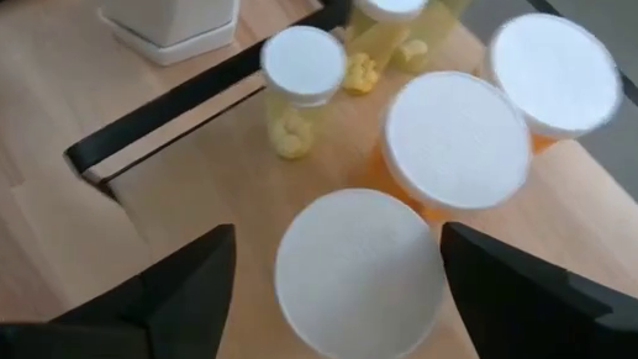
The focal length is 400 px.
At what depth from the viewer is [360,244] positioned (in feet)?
0.343

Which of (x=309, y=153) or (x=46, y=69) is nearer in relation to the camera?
(x=309, y=153)

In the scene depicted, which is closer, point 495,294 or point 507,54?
point 495,294

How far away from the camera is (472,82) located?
4.99 inches

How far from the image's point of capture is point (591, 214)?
192mm

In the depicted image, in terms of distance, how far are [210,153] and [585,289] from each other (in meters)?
0.144

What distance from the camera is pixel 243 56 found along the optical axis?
15.5cm

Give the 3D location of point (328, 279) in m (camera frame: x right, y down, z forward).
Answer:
(0.002, 0.025, 0.101)

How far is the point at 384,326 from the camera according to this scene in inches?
3.96

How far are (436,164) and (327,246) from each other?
0.040m

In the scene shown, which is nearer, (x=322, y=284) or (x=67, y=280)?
(x=322, y=284)

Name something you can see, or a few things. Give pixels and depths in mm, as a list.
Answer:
- light-wood shelf (212, 183): 171 mm

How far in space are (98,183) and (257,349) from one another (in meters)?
0.091

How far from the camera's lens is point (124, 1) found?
28.5cm

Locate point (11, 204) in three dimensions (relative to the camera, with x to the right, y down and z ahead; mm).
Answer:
(-233, 19, 294)

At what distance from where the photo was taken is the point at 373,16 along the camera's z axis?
0.145m

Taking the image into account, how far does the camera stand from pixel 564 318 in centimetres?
6.4

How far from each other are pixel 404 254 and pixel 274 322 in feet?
0.244
